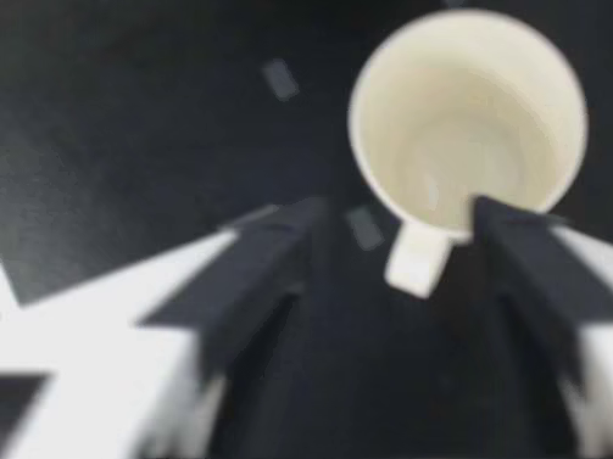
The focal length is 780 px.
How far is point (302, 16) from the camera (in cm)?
36.3
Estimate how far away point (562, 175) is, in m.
0.262
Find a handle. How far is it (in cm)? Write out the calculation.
Pixel: (421, 247)
Opposite edges: (404, 291), (430, 228)
Size in the image = √((430 − 404)² + (291 − 228)²) = 68 px
Physical size ≈ 2.4 cm
Distance from the camera = focal length × physical size / size in the image = 780 × 2.4 / 68 = 27.5 cm
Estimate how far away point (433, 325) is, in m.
0.335
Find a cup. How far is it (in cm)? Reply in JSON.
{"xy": [467, 106], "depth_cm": 34.3}
